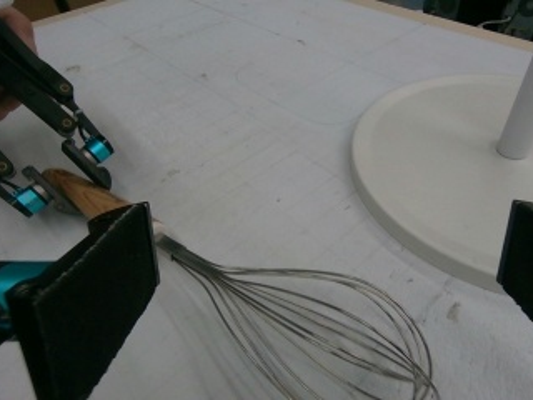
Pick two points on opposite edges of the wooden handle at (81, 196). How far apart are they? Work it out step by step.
True size ≈ 1.6 cm
Edge pixels: (77, 206), (88, 182)
Size in the image = sqrt((88 - 77)^2 + (206 - 182)^2) = 26 px
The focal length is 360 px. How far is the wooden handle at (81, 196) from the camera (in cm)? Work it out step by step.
Depth = focal length * true size / size in the image = 360 * 1.6 / 26 = 22.2 cm
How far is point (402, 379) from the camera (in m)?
0.156
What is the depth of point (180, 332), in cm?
17.8
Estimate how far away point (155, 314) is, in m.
0.186
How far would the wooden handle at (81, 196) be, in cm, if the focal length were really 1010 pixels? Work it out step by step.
Depth = focal length * true size / size in the image = 1010 * 1.6 / 26 = 62.2 cm
